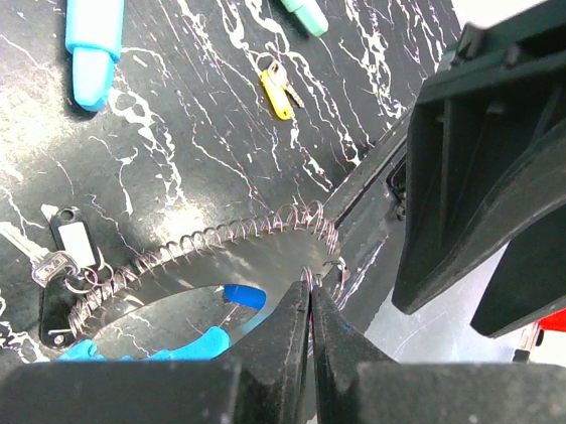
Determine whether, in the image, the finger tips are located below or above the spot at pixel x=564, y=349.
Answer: above
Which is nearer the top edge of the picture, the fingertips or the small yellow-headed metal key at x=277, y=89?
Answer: the small yellow-headed metal key at x=277, y=89
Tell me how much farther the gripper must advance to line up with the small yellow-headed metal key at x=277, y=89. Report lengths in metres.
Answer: 0.277 m
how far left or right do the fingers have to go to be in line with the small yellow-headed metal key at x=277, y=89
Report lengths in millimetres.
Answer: 35 mm to the left
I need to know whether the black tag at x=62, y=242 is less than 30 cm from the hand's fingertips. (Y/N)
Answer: Y
